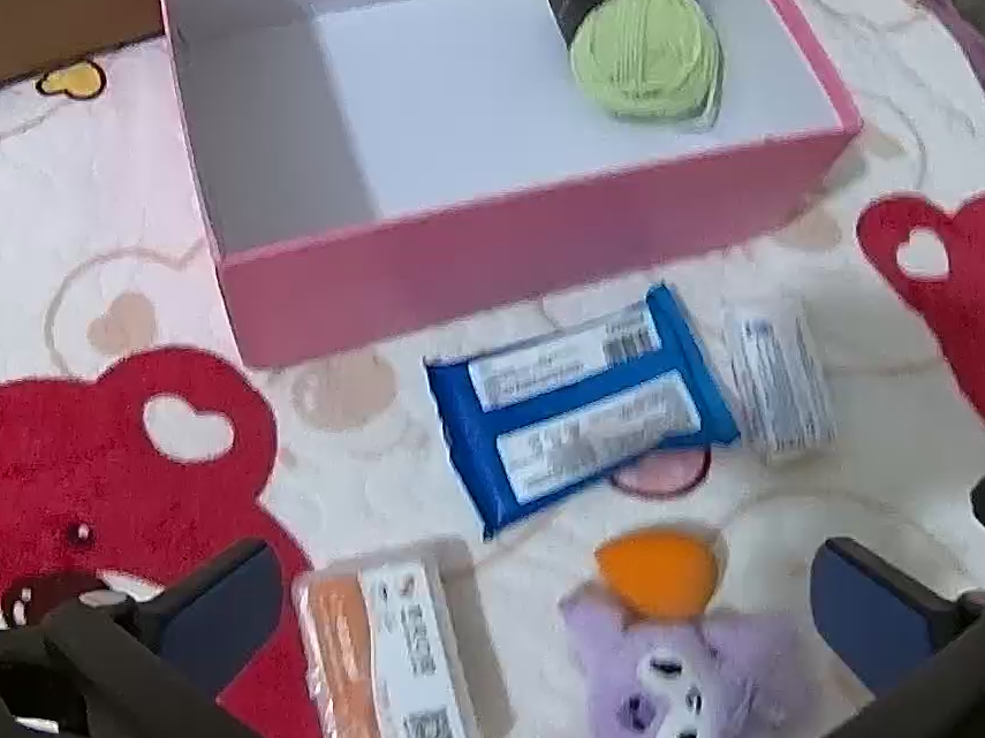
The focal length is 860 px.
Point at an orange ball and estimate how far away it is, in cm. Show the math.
Location: (654, 571)
Edge pixels: (596, 575), (721, 575)
Apparent size = 721 - 596 = 125 px
Actual size ≈ 5.5 cm
Depth = focal length * actual size / apparent size = 860 * 5.5 / 125 = 37.8 cm
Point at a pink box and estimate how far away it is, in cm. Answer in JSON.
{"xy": [530, 237], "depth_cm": 35.1}
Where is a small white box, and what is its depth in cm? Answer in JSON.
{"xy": [775, 387], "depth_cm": 41.2}
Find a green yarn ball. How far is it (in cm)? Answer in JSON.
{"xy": [643, 42], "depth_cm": 42.0}
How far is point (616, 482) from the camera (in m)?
0.400
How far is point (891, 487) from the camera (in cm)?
42.1
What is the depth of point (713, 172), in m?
0.358
